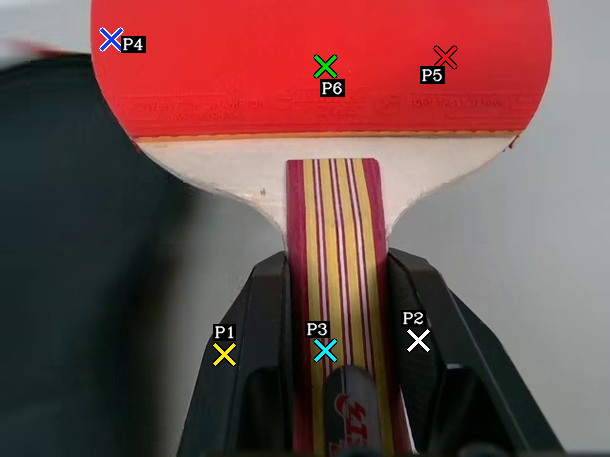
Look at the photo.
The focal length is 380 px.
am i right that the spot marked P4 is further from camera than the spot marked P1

yep

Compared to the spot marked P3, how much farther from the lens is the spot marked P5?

3.2 centimetres

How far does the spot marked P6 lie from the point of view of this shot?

11.0 centimetres

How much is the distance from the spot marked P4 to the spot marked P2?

11.6 centimetres

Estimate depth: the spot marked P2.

6.7 centimetres

